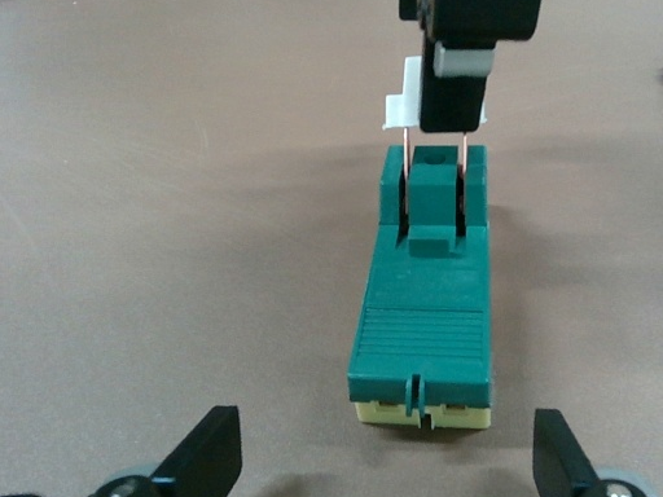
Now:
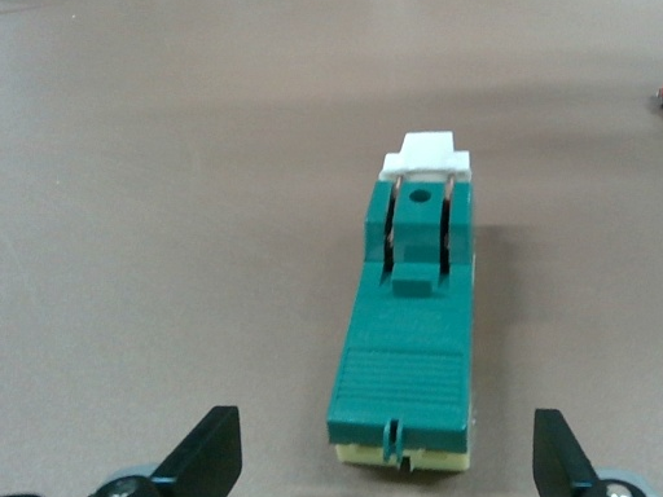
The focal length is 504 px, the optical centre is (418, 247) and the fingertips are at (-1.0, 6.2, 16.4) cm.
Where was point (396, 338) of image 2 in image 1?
[415, 297]
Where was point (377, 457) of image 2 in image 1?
[398, 414]
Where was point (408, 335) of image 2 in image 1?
[427, 294]
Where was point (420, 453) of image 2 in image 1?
[441, 410]
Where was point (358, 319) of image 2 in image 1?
[375, 279]
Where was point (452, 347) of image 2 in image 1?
[472, 304]
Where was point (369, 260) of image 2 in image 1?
[384, 223]
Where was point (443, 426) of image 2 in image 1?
[466, 379]
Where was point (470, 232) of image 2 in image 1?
[486, 194]
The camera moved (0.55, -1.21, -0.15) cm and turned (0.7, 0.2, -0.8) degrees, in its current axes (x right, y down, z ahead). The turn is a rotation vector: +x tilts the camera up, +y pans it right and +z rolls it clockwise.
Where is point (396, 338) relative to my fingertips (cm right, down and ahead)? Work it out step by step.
Match in image 1: (415, 297)
Lens distortion: small
With the camera's turn undone = (415, 297) rotated by (-0.7, -0.2, 0.8) degrees = (412, 303)
Shift in y = 303 − 338 = -35 px
Pixels from centre = 303 − 247 = 56 px
Depth = (focal length × move down − pixels from centre × move ahead) / shift = (504 × (-1.21) − 56 × (-0.15)) / (-35) = (-609.84 − (-8.4)) / (-35) = -601.44 / (-35) = 17.2 cm
Right of the camera = (x − centre x) × depth / focal length = (396 − 418) × 17.2 / 504 = -0.8 cm
Down from the camera = (y − centre y) × depth / focal length = (338 − 247) × 17.2 / 504 = 3.1 cm
From the fingertips = (right, down, depth) − fingertips = (-0.8, 3.1, 17.2) − (-1.0, 6.2, 16.4) = (0.2, -3.1, 0.8) cm
Between the fingers? no
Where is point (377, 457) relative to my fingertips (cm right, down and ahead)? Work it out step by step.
Match in image 1: (398, 414)
Lens distortion: small
With the camera's turn undone = (398, 414) rotated by (-0.7, -0.2, 0.8) degrees = (394, 421)
Shift in y = 421 − 457 = -36 px
Pixels from centre = 421 − 247 = 174 px
Depth = (focal length × move down − pixels from centre × move ahead) / shift = (504 × (-1.21) − 174 × (-0.15)) / (-36) = (-609.84 − (-26.1)) / (-36) = -583.74 / (-36) = 16.2 cm
Right of the camera = (x − centre x) × depth / focal length = (377 − 418) × 16.2 / 504 = -1.3 cm
Down from the camera = (y − centre y) × depth / focal length = (457 − 247) × 16.2 / 504 = 6.8 cm
From the fingertips = (right, down, depth) − fingertips = (-1.3, 6.8, 16.2) − (-1.0, 6.2, 16.4) = (-0.3, 0.6, -0.2) cm
Between the fingers? yes
